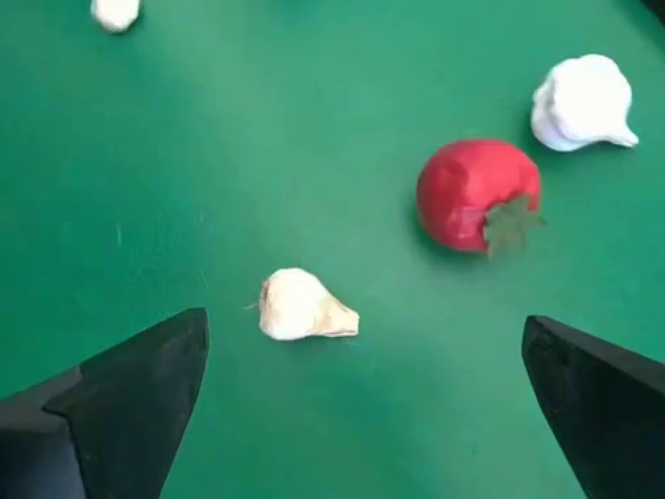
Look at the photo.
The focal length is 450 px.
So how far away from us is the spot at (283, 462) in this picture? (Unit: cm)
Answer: 28.0 cm
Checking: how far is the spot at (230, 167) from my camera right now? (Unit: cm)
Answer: 32.2 cm
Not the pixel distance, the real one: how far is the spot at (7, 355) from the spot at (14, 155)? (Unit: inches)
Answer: 5.9 in
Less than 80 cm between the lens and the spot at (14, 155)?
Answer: yes
